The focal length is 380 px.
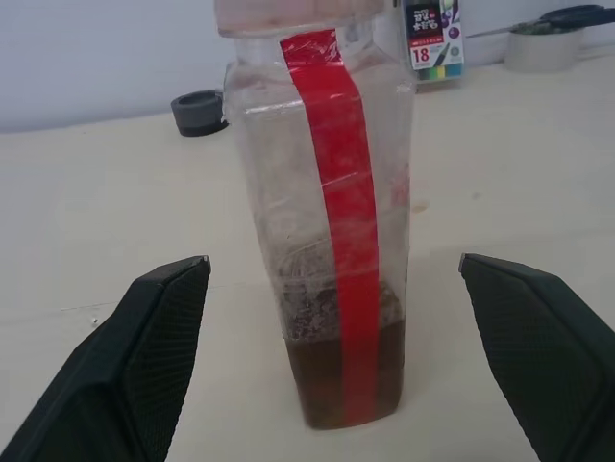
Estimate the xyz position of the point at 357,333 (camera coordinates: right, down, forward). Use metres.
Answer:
(0.017, 0.033, 0.124)

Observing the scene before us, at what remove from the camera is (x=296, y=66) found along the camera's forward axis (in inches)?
3.52

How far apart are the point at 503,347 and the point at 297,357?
0.069 metres

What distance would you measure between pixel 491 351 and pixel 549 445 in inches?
0.89

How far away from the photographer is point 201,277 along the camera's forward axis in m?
0.100

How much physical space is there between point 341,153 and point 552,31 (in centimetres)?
55.2

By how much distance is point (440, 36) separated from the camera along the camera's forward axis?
46.4 centimetres

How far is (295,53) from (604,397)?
89mm

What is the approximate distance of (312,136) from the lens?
0.287 ft

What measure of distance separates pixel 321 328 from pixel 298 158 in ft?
0.190

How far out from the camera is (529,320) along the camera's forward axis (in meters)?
0.072

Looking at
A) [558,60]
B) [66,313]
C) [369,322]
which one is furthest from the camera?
[558,60]

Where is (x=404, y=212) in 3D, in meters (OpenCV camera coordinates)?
(0.028, -0.006, 0.111)

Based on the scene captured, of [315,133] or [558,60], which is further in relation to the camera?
[558,60]

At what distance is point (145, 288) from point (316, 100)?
0.053 meters

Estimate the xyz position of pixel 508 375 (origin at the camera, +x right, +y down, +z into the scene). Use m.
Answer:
(0.043, 0.030, 0.080)

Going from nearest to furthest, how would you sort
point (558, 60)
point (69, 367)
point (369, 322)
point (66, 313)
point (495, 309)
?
point (69, 367)
point (495, 309)
point (369, 322)
point (66, 313)
point (558, 60)

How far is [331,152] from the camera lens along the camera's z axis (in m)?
0.090

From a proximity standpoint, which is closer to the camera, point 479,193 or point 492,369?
point 492,369

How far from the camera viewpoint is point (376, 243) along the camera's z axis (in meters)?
0.105

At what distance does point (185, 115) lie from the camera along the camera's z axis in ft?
1.461

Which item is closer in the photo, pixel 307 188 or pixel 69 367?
pixel 69 367

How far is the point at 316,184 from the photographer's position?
94 mm
